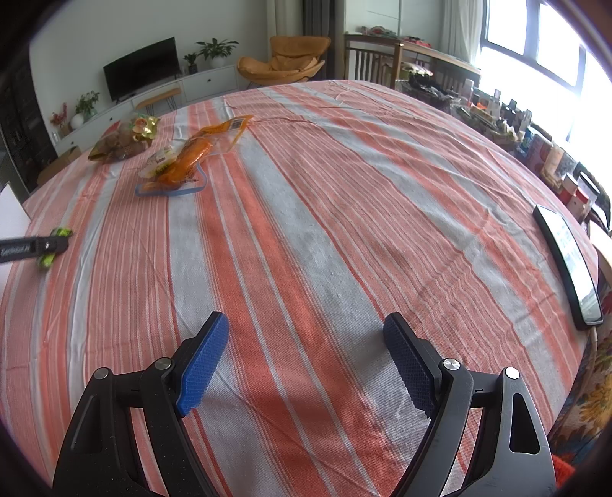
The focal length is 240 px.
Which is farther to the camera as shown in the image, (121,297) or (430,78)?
(430,78)

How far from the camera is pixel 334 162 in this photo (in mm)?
226

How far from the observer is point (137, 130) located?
25.2 centimetres

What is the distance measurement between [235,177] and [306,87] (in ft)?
1.310

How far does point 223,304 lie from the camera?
13.2 centimetres

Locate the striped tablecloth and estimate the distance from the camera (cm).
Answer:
[325, 199], 19.0 cm

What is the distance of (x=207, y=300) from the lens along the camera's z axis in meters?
0.133

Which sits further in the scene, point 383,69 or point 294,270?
point 383,69

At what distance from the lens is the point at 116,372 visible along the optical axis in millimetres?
98

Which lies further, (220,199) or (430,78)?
(430,78)

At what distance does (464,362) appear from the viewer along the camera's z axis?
10.5 cm

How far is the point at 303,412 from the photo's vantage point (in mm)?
96

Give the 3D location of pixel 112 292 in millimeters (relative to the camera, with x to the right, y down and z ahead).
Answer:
(-143, 29, 132)

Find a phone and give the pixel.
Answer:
(570, 264)

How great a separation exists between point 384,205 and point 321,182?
59mm

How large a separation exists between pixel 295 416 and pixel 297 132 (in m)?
0.295

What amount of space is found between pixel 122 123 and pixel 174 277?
311 millimetres

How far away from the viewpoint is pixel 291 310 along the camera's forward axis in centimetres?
13.1

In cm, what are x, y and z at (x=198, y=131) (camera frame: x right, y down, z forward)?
(-15.6, -18.3, 29.3)
